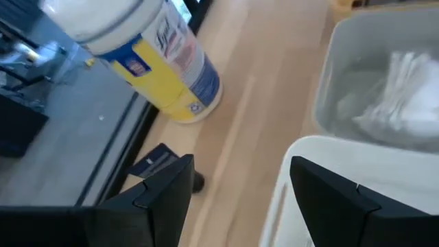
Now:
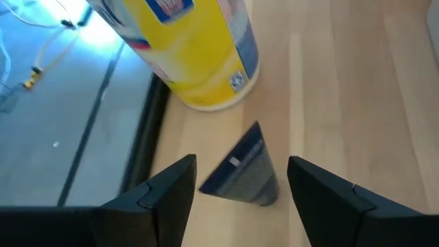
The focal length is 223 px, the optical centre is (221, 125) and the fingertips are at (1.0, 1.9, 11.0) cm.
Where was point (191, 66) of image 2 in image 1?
[158, 98]
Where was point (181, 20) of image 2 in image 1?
[145, 76]
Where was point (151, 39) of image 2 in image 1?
[132, 82]
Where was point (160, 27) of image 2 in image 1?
[133, 78]
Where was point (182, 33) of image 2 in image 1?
[147, 82]
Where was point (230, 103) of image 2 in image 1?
[192, 120]
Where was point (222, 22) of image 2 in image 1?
[174, 77]
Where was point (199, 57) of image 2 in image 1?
[161, 93]
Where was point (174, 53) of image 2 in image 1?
[146, 90]
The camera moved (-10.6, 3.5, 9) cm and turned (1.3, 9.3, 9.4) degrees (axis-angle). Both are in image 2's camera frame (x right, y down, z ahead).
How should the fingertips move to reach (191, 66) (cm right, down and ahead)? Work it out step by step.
Same point in image 1: (158, 98)
Lens distortion: small
Without the rotation = (158, 98) rotated by (-1.3, -9.3, -9.4) degrees = (114, 116)
Shift in x = 114 - 191 = -77 px
Pixels from centre = 114 - 221 = -107 px
Depth = (focal length * move right - pixels from centre * move ahead) / shift = (223 * (-10.6) - (-107) * 9) / (-77) = (-2363.8 - (-963)) / (-77) = -1400.8 / (-77) = 18.2 cm
Right of the camera = (x - centre x) * depth / focal length = (191 - 221) * 18.2 / 223 = -2.4 cm
Down from the camera = (y - centre y) * depth / focal length = (66 - 125) * 18.2 / 223 = -4.8 cm
Offset = (right, down, depth) - fingertips = (-2.4, -4.8, 18.2) - (1.0, 1.9, 11.0) = (-3.4, -6.7, 7.2) cm
Between the fingers? no
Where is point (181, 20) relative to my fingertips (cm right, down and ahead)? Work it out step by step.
Same point in image 1: (145, 76)
Lens distortion: small
Without the rotation = (145, 76) rotated by (-1.3, -9.3, -9.4) degrees = (95, 95)
Shift in x = 95 - 181 = -86 px
Pixels from centre = 95 - 221 = -126 px
Depth = (focal length * move right - pixels from centre * move ahead) / shift = (223 * (-10.6) - (-126) * 9) / (-86) = (-2363.8 - (-1134)) / (-86) = -1229.8 / (-86) = 14.3 cm
Right of the camera = (x - centre x) * depth / focal length = (181 - 221) * 14.3 / 223 = -2.6 cm
Down from the camera = (y - centre y) * depth / focal length = (20 - 125) * 14.3 / 223 = -6.7 cm
Offset = (right, down, depth) - fingertips = (-2.6, -6.7, 14.3) - (1.0, 1.9, 11.0) = (-3.6, -8.6, 3.3) cm
Between the fingers? no
